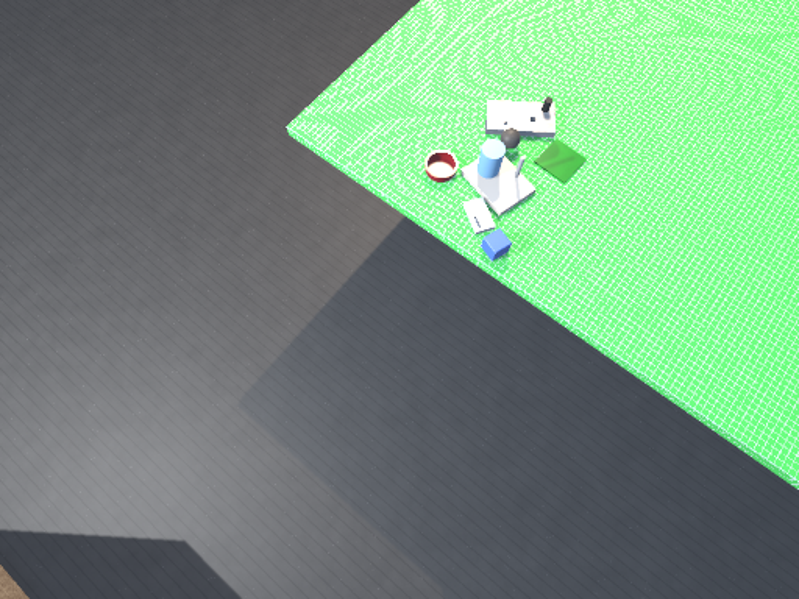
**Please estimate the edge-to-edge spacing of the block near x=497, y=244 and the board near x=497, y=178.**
45 mm

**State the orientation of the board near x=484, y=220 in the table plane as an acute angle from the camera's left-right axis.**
72°

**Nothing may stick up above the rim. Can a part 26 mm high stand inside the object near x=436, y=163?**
nope

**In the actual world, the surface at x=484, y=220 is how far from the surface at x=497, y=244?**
69 mm

